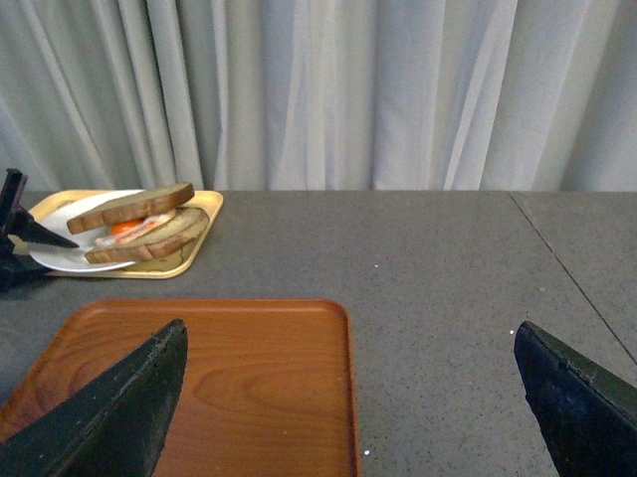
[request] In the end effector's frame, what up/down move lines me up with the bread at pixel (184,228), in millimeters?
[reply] down 165 mm
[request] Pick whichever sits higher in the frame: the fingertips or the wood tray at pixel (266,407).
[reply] the fingertips
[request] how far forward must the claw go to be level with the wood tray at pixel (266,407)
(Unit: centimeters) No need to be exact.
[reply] 15 cm
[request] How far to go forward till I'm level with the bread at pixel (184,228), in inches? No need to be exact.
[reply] 14 in
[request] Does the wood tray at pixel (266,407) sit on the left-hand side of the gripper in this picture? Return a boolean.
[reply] true
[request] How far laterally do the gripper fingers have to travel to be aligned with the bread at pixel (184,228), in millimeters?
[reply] left 180 mm
